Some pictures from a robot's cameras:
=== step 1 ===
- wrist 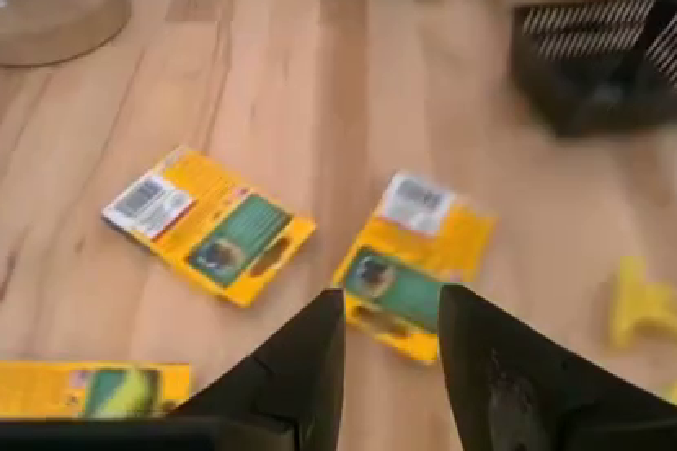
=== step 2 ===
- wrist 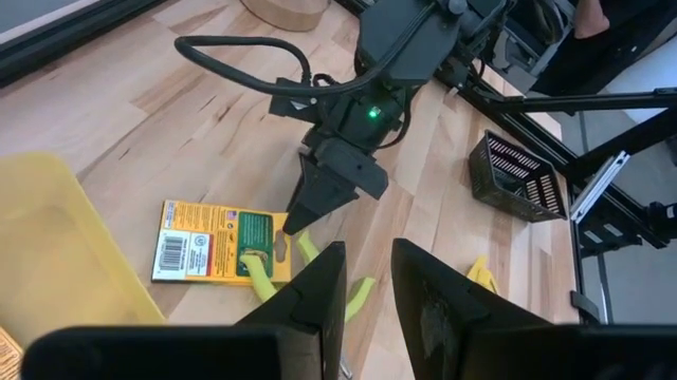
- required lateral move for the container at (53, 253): left
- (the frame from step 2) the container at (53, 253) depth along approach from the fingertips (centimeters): 12.8
